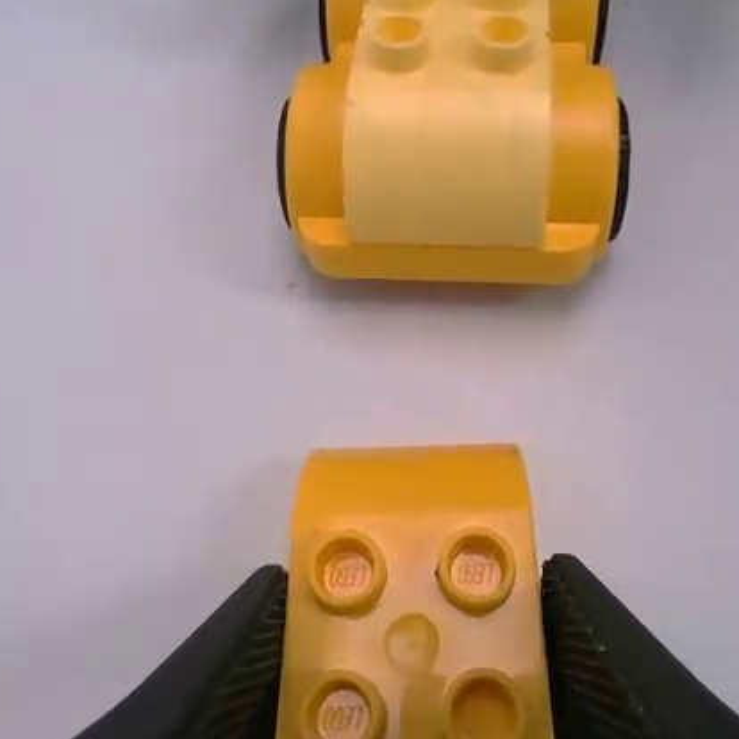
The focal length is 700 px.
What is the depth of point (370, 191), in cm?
11.0
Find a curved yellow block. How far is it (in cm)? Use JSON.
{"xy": [407, 500], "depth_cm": 9.2}
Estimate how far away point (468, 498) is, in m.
0.09
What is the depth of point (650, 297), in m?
0.13
